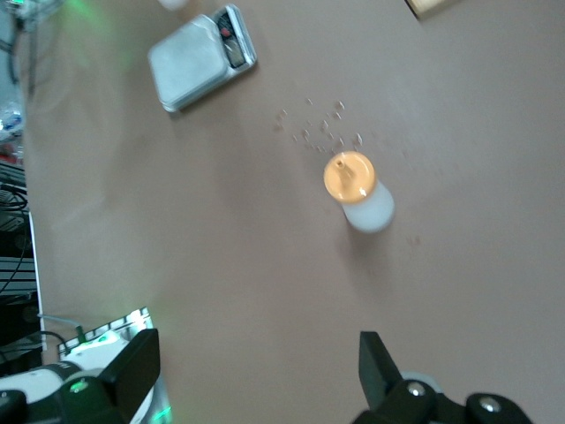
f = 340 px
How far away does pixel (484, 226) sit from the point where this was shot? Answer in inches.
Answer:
Somewhere near 17.5 in.
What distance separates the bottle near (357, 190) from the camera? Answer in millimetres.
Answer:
About 349 mm.
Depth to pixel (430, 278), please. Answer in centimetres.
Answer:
That's 45.6 cm.
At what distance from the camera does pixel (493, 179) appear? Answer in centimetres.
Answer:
I'd estimate 45.1 cm.
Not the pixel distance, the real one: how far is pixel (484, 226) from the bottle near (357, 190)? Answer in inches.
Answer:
Just about 8.4 in.
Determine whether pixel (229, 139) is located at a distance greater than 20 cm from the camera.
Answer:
yes
